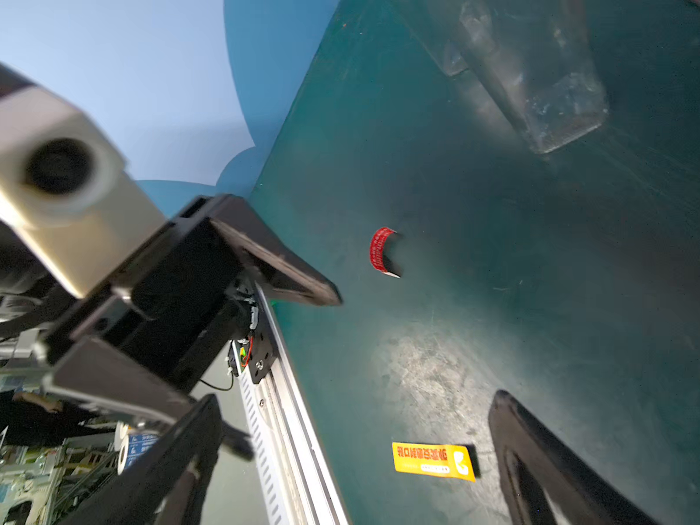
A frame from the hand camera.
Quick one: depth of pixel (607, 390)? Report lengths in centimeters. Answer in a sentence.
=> The depth of pixel (607, 390) is 18.7cm.
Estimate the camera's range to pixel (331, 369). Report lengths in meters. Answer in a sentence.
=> Relative to the camera, pixel (331, 369) sits at a depth of 0.368m.
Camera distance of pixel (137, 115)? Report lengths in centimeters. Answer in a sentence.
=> Measured from the camera, pixel (137, 115) is 53.7cm away.
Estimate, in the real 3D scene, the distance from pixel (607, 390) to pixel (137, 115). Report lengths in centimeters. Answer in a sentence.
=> Pixel (607, 390) and pixel (137, 115) sit about 73.9cm from each other.
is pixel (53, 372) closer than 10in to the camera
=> yes
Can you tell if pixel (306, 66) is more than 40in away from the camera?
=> no
